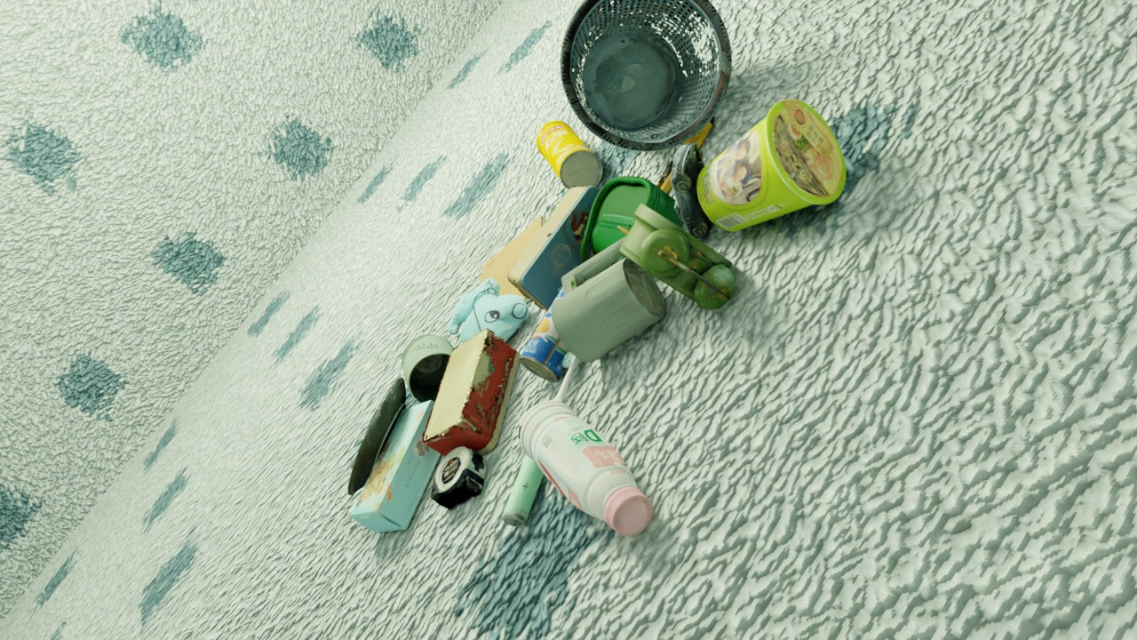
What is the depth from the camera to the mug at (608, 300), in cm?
92.8
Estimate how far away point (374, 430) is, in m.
1.15
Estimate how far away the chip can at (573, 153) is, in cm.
135.4
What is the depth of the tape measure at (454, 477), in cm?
97.9
